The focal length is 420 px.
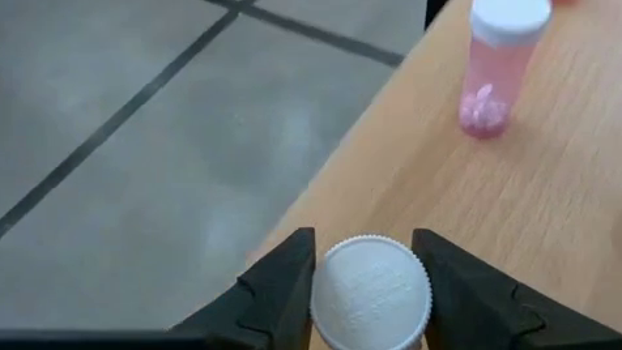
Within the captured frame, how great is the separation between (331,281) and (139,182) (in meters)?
1.472

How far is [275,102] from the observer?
1.548m

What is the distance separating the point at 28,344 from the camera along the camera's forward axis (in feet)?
0.115

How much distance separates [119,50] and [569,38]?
6.391 feet

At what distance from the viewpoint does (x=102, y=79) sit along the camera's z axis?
1.760 meters

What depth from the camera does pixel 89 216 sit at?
140.1cm

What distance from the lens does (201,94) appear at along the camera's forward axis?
1.625m

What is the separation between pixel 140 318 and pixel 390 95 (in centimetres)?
119.6

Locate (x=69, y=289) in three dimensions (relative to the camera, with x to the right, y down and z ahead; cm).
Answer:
(-70.7, 33.6, 127.2)

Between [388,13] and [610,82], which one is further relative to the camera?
[388,13]

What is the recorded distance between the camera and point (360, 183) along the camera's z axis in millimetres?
182

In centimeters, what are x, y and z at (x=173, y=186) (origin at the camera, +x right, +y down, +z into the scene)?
(-45.1, 3.6, 141.6)

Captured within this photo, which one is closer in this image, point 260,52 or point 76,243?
point 76,243

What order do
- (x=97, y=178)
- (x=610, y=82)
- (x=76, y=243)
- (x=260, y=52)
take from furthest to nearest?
(x=260, y=52)
(x=97, y=178)
(x=76, y=243)
(x=610, y=82)

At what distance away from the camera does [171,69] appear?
1.736 metres

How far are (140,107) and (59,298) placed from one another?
729mm

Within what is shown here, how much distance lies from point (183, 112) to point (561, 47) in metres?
1.511

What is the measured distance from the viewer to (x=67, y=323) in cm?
121.8

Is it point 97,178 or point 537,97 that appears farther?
point 97,178

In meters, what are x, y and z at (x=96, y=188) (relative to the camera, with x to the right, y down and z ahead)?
(-0.722, 0.046, 1.457)

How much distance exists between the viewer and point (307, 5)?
1.830 m

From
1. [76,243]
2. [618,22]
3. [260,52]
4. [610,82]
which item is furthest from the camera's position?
[260,52]

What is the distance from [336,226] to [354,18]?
1709 mm
